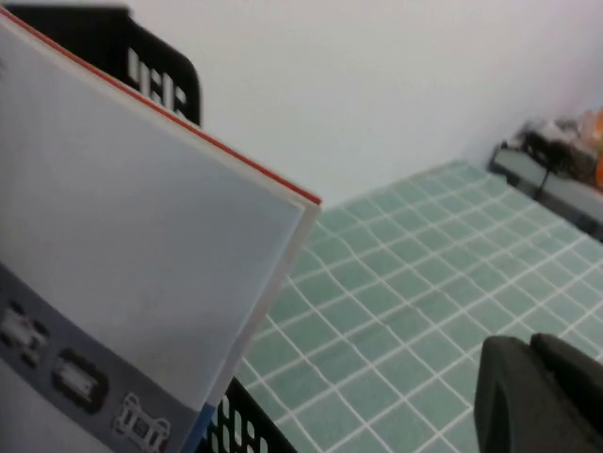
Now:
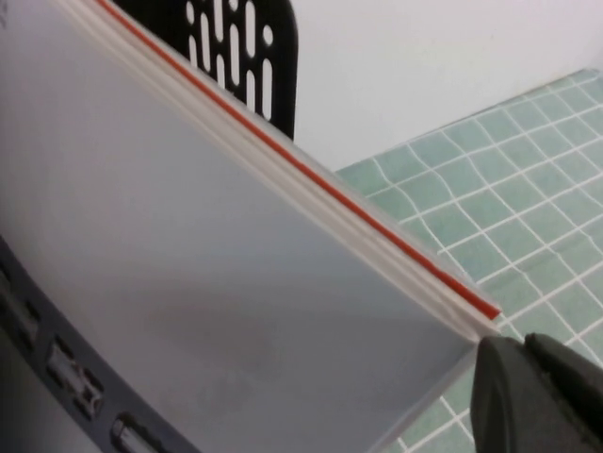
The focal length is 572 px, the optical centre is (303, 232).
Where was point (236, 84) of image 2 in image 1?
hidden
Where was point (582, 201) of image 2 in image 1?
[461, 254]
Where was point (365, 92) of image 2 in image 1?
hidden
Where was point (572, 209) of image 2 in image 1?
[453, 259]
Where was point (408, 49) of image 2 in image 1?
[301, 133]
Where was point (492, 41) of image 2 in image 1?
[369, 131]
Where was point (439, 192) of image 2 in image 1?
[342, 250]
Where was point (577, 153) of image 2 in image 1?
[453, 219]
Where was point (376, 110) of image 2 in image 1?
hidden
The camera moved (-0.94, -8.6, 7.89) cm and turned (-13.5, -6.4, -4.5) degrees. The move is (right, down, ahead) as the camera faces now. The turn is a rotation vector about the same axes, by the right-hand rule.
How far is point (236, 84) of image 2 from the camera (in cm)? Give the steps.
In image 1: hidden, so can't triangulate
Depth ≈ 26.1 cm
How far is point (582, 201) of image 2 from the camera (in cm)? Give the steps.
In image 1: (461, 254)
Lens distortion: small
With the camera's turn undone = (461, 254) rotated by (13.5, 6.4, 4.5) degrees = (539, 132)
Shift in y = 132 - 201 = -69 px
Pixels from centre = 132 - 232 = -100 px
Depth = (focal length × move down - pixels from centre × move ahead) / shift = (572 × (-8.6) - (-100) × 7.89) / (-69) = (-4919.2 - (-789)) / (-69) = -4130.2 / (-69) = 59.9 cm
